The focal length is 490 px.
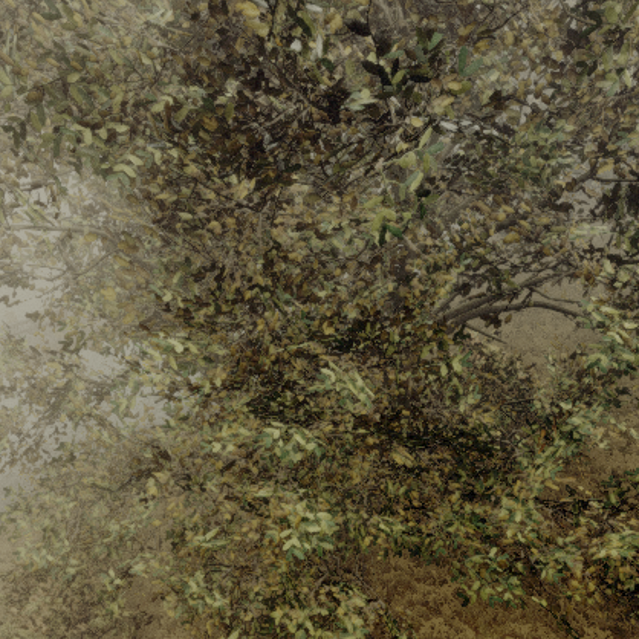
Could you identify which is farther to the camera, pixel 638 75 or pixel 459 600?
pixel 459 600

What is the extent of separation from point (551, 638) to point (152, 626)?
8905 millimetres

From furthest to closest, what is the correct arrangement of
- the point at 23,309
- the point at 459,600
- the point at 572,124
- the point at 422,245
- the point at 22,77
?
the point at 23,309
the point at 459,600
the point at 422,245
the point at 572,124
the point at 22,77

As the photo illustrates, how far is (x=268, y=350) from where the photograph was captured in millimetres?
4954

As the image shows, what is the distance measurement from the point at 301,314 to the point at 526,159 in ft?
12.0

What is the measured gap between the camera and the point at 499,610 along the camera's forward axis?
32.5 feet

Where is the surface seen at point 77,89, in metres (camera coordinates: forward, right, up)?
(4.30, -2.02, 1.86)

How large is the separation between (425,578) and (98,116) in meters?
11.2

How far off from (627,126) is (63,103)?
6.09 meters

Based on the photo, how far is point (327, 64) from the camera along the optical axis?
288 centimetres

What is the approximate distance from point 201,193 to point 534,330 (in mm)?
16700

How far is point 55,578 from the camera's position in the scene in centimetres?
949

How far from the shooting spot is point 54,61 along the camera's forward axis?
4449 mm

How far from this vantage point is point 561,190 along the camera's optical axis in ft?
22.4

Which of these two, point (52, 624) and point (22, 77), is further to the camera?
point (52, 624)

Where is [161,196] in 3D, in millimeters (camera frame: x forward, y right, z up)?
(4676, -1473, 1091)

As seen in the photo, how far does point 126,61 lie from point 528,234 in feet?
18.6

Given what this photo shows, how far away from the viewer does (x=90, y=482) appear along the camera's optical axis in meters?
8.73

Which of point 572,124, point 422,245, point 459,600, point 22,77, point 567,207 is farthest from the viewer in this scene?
point 459,600

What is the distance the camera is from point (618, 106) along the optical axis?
658 centimetres

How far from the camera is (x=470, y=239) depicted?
6.76m

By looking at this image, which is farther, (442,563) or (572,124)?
(442,563)

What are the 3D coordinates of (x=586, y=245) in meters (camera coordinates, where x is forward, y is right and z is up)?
(8.02, 4.14, 1.07)
